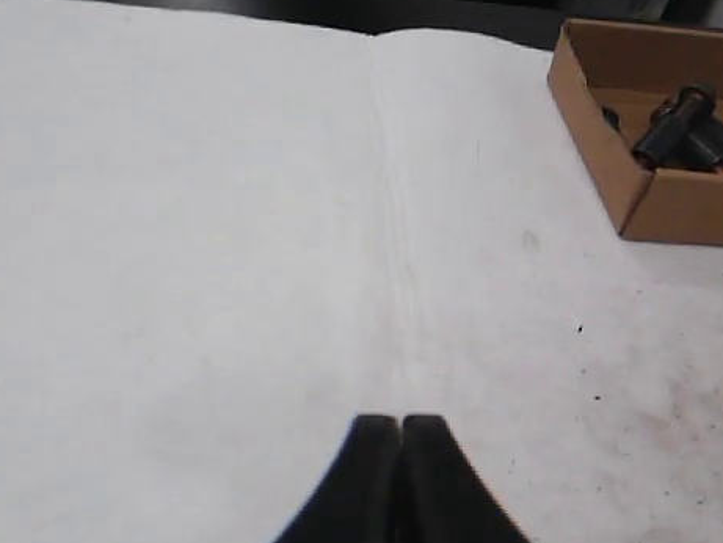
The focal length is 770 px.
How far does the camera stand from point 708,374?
0.307 m

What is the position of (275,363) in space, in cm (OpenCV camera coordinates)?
(-3.1, 3.3, 28.3)

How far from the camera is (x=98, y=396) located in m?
0.263

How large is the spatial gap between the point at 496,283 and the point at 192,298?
127 mm

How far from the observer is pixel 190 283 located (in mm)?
307

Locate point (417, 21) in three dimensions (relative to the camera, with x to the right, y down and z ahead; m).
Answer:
(0.038, -0.169, 0.519)

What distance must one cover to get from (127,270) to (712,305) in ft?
0.816

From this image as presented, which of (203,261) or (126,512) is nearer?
(126,512)

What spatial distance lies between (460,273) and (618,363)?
0.074 metres

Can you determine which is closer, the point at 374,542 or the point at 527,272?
the point at 374,542

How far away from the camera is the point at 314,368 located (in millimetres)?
283

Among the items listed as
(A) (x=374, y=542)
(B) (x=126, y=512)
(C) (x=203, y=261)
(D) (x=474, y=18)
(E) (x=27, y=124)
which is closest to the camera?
(A) (x=374, y=542)

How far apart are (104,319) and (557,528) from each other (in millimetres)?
174

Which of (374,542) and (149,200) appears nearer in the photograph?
(374,542)

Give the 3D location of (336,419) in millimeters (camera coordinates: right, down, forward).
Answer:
(-9, 51, 268)

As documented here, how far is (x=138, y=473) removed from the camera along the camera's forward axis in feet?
0.798

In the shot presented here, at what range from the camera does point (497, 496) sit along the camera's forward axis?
0.830 ft

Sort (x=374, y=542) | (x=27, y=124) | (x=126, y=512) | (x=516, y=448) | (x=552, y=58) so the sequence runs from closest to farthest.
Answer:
1. (x=374, y=542)
2. (x=126, y=512)
3. (x=516, y=448)
4. (x=27, y=124)
5. (x=552, y=58)

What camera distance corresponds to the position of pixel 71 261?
307mm

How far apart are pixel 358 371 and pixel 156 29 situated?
0.907 ft

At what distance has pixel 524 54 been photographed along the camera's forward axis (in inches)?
19.63

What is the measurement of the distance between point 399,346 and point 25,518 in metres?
0.136

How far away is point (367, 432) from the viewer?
11.0cm
